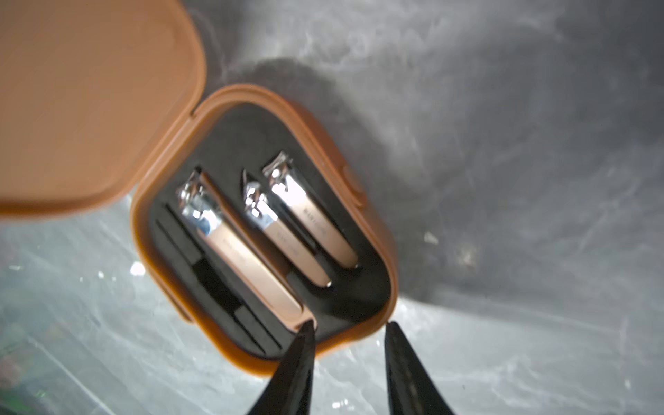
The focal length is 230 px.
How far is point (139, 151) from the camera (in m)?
0.10
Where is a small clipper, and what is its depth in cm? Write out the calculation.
Position in the image: (287, 183)
Opposite edges: (271, 161), (345, 268)
Apparent size = √((345 - 271)² + (268 - 161)²) = 130 px
True size ≈ 5.1 cm
Depth = focal length × true size / apparent size = 230 × 5.1 / 130 = 9.0 cm
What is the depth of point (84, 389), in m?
0.20
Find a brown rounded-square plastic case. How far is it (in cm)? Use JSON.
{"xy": [104, 123], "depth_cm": 8.8}
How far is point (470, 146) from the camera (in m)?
0.09
